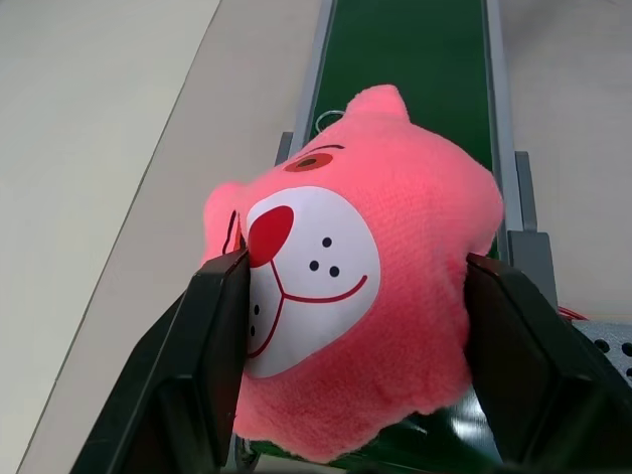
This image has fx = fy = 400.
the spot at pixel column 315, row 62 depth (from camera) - 18.9cm
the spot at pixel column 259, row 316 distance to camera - 9.2cm
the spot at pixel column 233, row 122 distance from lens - 28.2cm
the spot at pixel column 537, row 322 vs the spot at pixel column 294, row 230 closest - The spot at pixel column 537, row 322
